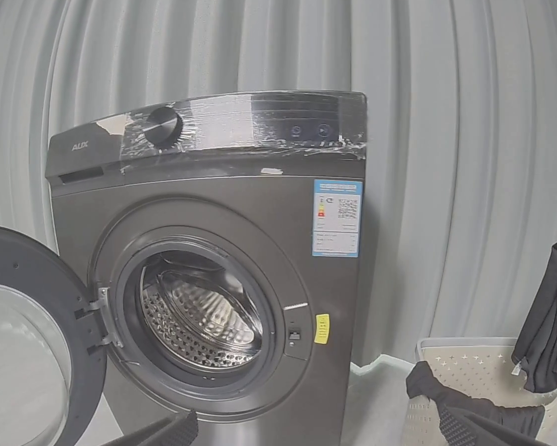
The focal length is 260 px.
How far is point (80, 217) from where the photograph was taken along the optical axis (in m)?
0.444

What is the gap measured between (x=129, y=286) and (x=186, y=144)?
304mm

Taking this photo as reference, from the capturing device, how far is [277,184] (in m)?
0.377

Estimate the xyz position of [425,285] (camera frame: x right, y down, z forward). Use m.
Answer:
(0.576, 0.229, 0.888)

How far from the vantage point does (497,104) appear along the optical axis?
2.500 feet

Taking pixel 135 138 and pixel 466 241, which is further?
pixel 466 241

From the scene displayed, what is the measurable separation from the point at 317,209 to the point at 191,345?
0.468 meters

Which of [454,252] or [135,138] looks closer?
[135,138]

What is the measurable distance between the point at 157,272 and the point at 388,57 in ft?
3.184

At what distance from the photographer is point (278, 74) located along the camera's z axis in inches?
34.36

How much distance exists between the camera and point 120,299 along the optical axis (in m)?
0.457

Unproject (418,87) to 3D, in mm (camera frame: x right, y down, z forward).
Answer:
(499, -533, 860)

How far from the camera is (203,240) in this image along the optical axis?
41.8 cm

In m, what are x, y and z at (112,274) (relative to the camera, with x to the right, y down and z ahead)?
(-0.326, 0.085, 0.459)

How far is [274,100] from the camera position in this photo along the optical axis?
36.9 centimetres

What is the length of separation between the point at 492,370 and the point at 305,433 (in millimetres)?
581

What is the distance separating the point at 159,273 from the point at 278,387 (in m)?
0.366

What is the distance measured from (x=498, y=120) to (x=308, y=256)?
3.260 ft

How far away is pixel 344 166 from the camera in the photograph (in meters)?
0.361

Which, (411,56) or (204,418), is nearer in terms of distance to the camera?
(204,418)

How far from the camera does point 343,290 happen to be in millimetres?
381
